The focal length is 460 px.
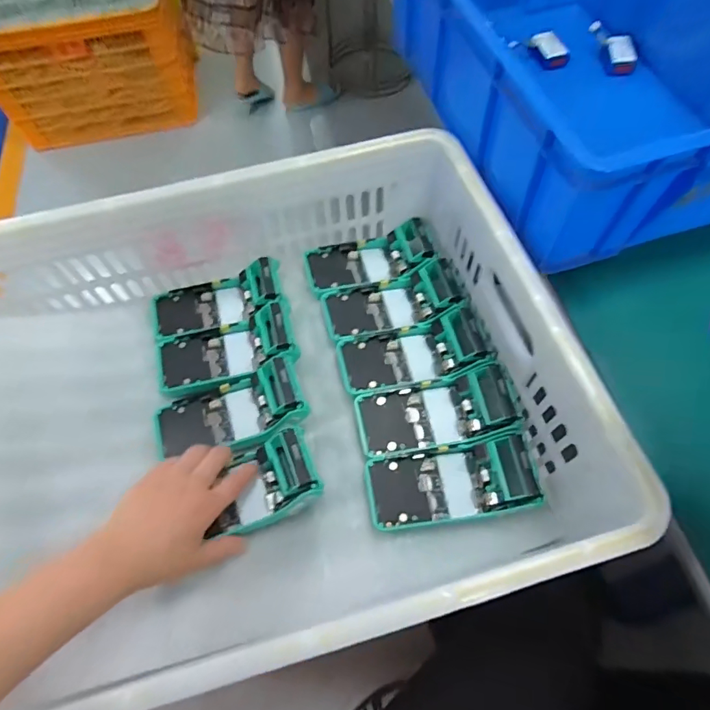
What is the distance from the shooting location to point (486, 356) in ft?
1.680

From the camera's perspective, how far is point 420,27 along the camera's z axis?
628mm

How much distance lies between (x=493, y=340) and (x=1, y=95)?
7.248 feet

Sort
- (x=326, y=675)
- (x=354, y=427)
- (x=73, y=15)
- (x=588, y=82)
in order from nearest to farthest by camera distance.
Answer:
(x=354, y=427) < (x=588, y=82) < (x=326, y=675) < (x=73, y=15)

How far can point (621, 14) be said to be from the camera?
2.189 feet

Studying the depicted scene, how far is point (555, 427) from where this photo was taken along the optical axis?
1.435ft

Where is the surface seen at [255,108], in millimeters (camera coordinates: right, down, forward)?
(-421, -1044, 1937)

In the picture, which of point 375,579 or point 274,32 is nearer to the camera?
point 375,579

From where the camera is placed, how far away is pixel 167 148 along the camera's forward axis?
2.051 m

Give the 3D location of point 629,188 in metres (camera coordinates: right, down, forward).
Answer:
(0.246, -0.150, 0.412)

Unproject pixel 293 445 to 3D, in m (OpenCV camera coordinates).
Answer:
(-0.064, 0.094, 0.472)

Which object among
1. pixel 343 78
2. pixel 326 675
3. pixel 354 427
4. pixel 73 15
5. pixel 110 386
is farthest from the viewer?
pixel 343 78

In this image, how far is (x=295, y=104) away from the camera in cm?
188.5

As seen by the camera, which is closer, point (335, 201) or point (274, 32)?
point (335, 201)

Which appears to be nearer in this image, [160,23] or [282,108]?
[160,23]

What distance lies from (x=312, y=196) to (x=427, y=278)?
173 mm

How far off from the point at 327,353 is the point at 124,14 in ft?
5.756

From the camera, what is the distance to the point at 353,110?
1878mm

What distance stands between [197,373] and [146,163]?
6.243 ft

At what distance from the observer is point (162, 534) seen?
388mm

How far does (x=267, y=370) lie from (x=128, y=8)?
1.760m

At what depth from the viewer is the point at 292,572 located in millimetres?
468

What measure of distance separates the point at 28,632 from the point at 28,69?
2122 millimetres
